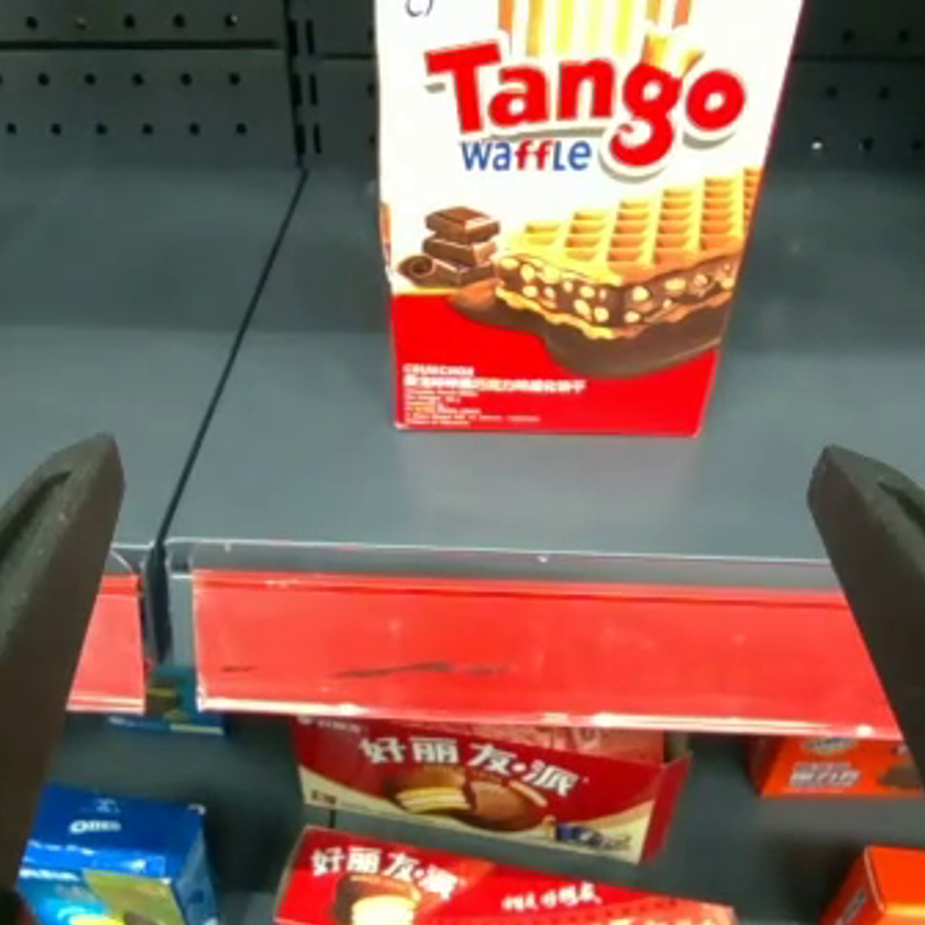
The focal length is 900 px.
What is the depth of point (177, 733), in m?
0.680
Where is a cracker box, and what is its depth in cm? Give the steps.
Location: (573, 111)
Edges: (381, 217), (752, 217)
Span in the image = 752 − 381 = 371 px
Actual span ≈ 10.2 cm
Distance from the camera = focal length × actual span ÷ span in the image = 900 × 10.2 ÷ 371 = 24.7 cm
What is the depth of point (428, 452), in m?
0.289
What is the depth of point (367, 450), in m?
0.291
